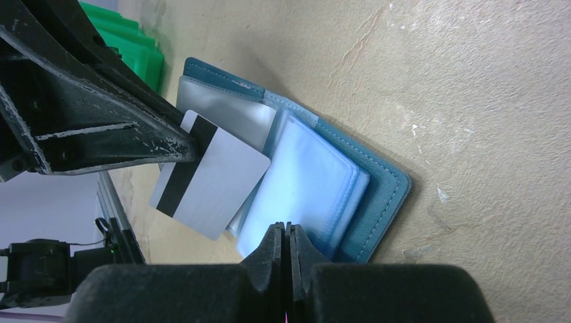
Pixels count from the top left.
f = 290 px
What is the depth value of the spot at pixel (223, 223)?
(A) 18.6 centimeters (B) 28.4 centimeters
(A) 18.6 centimeters
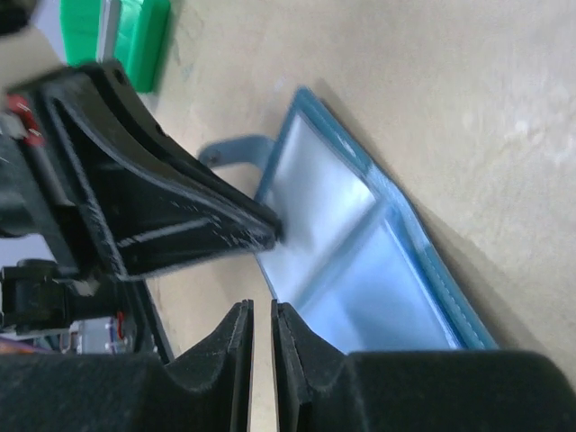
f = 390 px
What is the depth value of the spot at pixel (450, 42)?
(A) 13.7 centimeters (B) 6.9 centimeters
(A) 13.7 centimeters
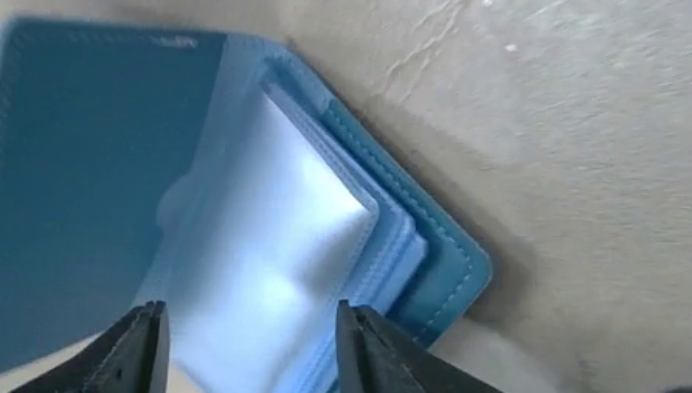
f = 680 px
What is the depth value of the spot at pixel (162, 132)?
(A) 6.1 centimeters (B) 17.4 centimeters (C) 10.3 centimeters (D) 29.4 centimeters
(B) 17.4 centimeters
